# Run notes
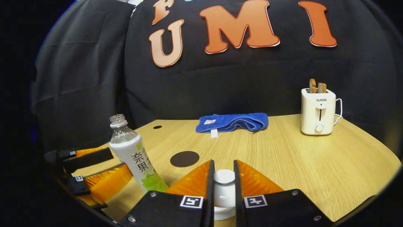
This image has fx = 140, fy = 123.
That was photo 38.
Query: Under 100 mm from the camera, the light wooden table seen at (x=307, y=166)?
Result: No.
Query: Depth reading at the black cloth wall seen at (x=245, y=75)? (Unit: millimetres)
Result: 560
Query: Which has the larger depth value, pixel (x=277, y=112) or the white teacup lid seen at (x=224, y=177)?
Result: pixel (x=277, y=112)
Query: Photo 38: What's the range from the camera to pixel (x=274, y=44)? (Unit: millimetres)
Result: 429
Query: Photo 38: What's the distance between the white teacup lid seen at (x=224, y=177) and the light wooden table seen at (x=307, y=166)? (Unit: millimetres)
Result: 249
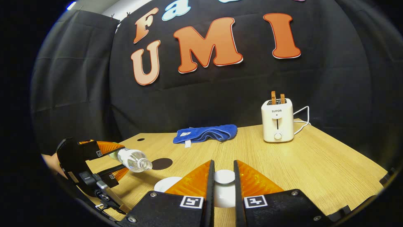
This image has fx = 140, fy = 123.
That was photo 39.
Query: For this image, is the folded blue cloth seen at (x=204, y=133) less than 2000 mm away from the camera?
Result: Yes.
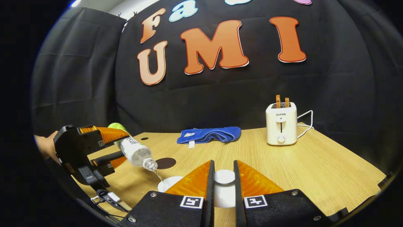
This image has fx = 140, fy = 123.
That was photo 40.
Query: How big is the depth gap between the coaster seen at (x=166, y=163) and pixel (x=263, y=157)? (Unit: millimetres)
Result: 79
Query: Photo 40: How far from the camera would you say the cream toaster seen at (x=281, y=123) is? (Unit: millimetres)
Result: 391
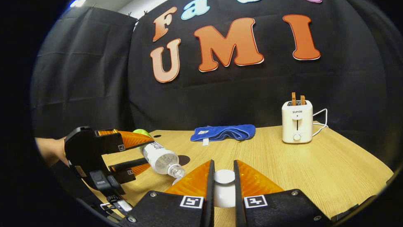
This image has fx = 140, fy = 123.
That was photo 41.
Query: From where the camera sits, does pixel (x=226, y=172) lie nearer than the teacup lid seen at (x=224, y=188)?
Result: No.
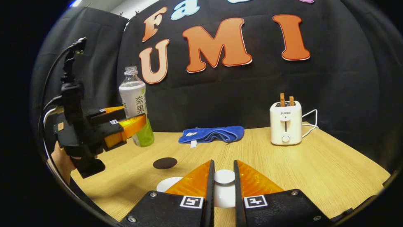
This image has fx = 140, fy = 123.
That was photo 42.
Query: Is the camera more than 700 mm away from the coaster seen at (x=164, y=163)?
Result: No.
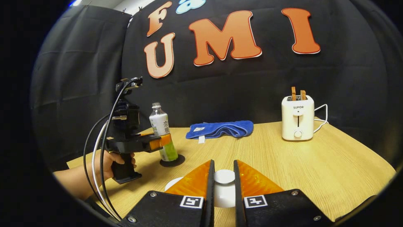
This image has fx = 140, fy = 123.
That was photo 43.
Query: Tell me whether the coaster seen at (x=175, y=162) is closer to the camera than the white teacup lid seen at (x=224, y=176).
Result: No.
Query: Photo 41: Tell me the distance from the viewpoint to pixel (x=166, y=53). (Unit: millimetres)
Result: 826
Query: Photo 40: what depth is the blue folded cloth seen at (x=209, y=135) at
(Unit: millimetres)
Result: 637
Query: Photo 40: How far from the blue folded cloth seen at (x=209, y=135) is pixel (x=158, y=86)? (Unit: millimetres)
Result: 492
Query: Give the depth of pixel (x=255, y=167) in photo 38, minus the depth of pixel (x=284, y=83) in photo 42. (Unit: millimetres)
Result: -229
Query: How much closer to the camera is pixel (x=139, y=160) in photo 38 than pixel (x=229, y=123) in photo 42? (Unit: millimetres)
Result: 527
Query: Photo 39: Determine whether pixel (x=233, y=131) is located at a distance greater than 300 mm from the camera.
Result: Yes.
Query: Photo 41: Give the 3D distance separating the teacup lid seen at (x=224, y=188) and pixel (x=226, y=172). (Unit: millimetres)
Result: 25
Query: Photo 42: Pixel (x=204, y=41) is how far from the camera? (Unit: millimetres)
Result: 636
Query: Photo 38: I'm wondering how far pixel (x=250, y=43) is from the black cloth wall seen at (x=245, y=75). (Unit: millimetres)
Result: 178
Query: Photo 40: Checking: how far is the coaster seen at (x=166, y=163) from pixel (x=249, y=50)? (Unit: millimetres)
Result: 686
